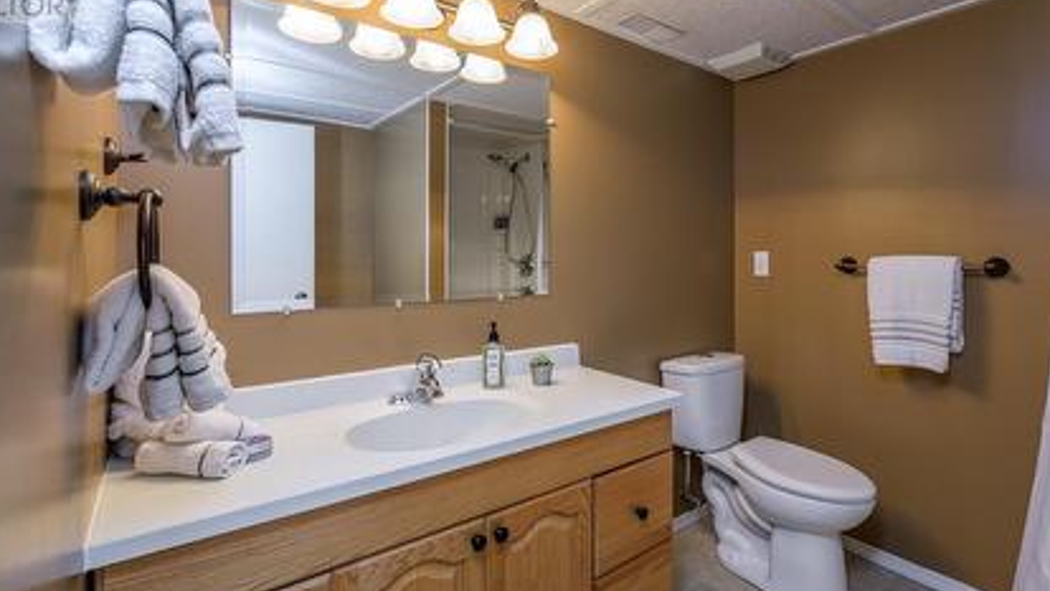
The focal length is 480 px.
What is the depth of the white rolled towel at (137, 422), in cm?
89.0
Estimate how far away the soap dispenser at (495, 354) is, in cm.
146.8
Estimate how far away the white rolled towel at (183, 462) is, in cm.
83.9
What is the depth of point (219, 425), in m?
0.88
